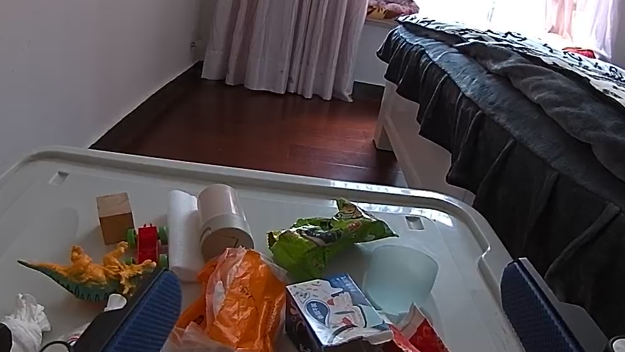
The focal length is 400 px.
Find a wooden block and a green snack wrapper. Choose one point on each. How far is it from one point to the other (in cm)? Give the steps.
Wooden block: pixel (113, 207), depth ≈ 33.9 cm
Green snack wrapper: pixel (303, 247), depth ≈ 34.6 cm
Offset across the image ≈ 19.1 cm
Depth offset = 34.6 − 33.9 = 0.7 cm
Distance = √(offset across the image² + depth offset²) = √(19.1² + 0.7²) = 19.1 cm
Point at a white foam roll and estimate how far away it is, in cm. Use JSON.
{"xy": [181, 207], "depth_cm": 38.2}
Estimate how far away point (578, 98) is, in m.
0.462
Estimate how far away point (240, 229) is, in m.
0.337
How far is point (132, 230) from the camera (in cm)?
33.8
